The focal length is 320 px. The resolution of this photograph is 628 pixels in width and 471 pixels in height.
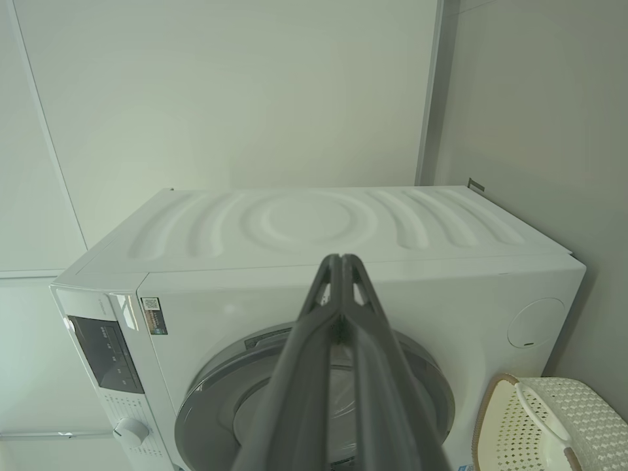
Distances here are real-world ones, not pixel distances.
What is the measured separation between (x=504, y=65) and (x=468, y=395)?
69.7cm

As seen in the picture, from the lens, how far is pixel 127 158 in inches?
41.03

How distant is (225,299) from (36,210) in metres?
1.02

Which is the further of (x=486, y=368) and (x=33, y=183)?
(x=33, y=183)

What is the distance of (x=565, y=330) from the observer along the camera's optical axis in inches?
20.08

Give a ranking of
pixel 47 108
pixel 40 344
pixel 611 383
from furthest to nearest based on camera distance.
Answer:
pixel 40 344 > pixel 47 108 > pixel 611 383

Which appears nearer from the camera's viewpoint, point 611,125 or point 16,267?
point 611,125

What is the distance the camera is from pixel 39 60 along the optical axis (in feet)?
3.10

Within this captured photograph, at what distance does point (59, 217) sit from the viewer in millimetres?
1082

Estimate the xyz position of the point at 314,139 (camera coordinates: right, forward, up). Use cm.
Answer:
(0.4, 106.5, 31.2)

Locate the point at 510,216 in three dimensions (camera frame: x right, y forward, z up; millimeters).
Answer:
(394, 621, 39)

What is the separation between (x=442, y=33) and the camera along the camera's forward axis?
998 mm

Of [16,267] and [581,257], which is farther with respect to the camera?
[16,267]

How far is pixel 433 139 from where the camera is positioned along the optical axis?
3.426 feet

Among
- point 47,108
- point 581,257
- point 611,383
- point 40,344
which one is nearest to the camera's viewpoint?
point 611,383

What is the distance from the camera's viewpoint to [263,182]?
3.589ft

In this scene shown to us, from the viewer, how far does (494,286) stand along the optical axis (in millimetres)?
464

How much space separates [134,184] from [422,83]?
0.98 metres

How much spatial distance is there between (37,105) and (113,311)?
2.993 feet

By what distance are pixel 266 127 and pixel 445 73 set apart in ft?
1.87

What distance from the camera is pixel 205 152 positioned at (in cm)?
105.4

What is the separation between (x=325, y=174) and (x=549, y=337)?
79.0 centimetres

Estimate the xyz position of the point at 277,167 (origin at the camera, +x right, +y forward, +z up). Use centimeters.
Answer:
(-11.9, 108.4, 22.2)
